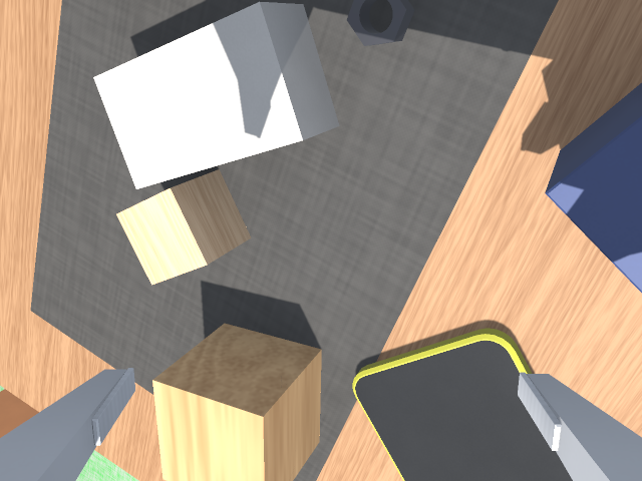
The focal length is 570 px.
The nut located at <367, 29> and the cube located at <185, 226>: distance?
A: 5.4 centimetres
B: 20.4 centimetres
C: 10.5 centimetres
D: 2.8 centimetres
C
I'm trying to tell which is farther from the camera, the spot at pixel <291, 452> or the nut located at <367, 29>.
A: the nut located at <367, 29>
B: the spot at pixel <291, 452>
B
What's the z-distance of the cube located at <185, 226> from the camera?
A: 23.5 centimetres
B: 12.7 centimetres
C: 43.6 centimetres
A
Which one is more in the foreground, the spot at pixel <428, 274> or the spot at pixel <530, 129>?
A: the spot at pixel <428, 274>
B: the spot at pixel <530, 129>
B
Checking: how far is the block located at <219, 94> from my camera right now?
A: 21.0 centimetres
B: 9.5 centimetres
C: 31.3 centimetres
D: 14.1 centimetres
A
